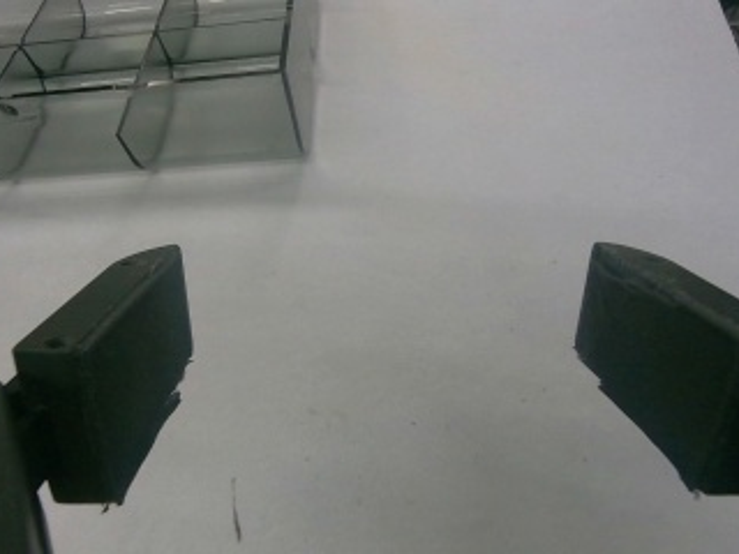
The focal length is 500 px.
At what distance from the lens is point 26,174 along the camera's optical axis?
195 mm

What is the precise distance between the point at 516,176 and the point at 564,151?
2.2 cm

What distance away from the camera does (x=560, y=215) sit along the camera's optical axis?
0.169m

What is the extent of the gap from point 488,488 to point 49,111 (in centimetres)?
17.8

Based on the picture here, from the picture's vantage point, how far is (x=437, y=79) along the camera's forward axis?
21.0cm

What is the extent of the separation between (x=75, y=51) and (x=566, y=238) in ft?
0.756

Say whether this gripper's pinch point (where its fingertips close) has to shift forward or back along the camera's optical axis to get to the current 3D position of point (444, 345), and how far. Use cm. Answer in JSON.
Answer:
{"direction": "forward", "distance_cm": 3.5}

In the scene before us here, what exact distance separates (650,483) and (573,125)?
0.126 metres

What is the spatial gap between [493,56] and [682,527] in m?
0.181

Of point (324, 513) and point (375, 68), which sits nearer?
point (324, 513)

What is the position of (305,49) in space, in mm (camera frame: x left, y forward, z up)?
(25, 192, 88)

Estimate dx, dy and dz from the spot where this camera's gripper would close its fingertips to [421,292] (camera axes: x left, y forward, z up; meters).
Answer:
(-0.012, 0.044, 0.004)

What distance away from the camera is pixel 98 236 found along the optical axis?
17.6 centimetres

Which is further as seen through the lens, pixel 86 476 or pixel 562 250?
pixel 562 250

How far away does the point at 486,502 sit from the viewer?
0.125 metres

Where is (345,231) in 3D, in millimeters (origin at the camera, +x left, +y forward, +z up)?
(8, 171, 15)

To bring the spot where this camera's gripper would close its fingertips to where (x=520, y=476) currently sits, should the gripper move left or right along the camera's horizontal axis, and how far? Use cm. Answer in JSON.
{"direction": "right", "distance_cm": 3.4}

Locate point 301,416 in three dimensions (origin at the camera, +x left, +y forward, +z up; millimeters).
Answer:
(19, 138, -39)

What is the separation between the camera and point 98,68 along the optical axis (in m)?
0.224

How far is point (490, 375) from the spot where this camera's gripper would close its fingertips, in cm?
4.6

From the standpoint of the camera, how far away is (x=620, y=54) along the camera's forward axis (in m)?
0.211

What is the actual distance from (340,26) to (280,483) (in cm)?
20.1

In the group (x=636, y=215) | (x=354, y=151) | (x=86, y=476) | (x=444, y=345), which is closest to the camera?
(x=86, y=476)

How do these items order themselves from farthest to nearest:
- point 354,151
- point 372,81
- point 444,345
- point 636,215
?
point 372,81
point 354,151
point 636,215
point 444,345

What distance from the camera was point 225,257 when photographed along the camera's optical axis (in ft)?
0.551

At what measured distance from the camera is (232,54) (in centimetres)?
22.2
